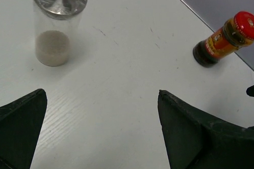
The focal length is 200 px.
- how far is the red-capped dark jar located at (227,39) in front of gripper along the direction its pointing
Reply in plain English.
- I'd say 22.8 cm.
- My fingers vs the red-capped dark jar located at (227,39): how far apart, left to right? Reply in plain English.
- Looks like 24.6 cm right.
